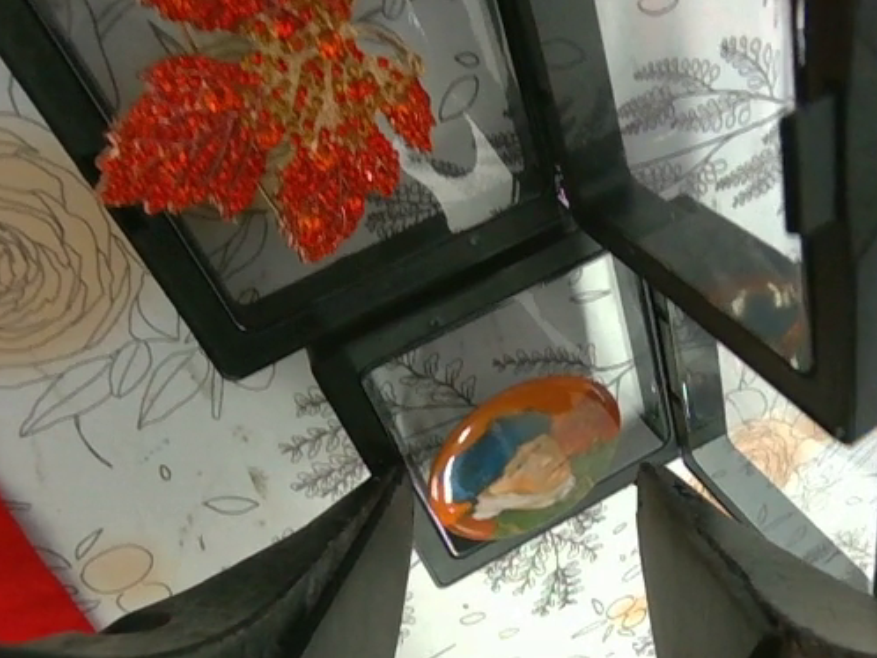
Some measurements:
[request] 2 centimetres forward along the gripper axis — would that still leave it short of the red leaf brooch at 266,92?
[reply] Nope
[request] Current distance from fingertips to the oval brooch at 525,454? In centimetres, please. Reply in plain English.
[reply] The straight-line distance between the gripper tips and the oval brooch at 525,454 is 0.5 centimetres.
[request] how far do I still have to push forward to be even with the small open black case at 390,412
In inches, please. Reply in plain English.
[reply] The fingertips would draw even with the small open black case at 390,412 after a forward move of 0.4 inches.
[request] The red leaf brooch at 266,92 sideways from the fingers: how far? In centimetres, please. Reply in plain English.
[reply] For the fingers to line up with the red leaf brooch at 266,92, the hand should shift 3.3 centimetres to the left.
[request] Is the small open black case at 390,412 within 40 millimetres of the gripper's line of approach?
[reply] Yep
